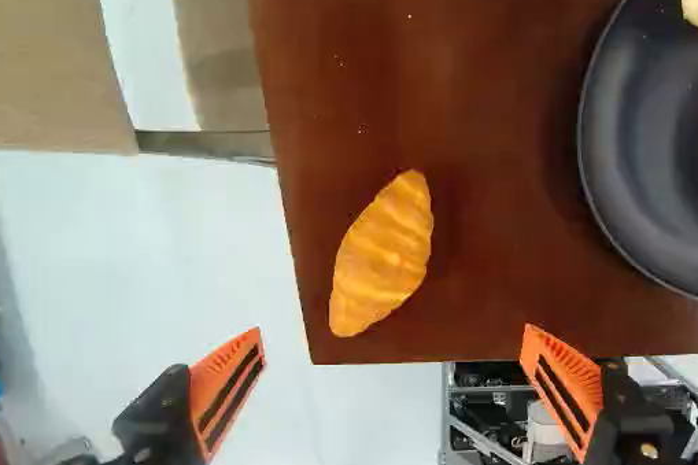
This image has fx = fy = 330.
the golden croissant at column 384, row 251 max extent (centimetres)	12
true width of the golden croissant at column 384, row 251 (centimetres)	7
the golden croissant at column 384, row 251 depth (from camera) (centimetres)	24
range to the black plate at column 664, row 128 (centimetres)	22
